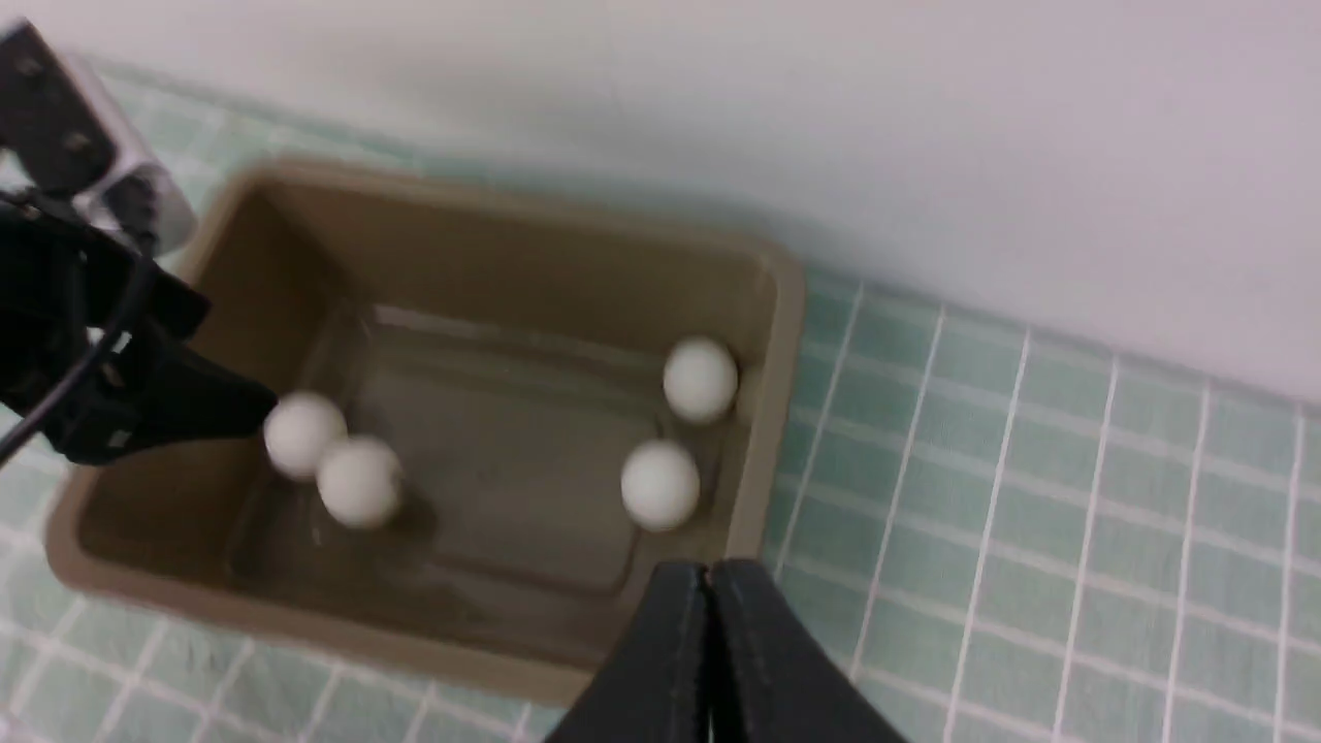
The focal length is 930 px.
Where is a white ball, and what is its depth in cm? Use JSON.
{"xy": [657, 481], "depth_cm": 46.4}
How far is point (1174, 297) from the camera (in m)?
0.48
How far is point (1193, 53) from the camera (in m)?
0.36
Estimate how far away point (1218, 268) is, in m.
0.46
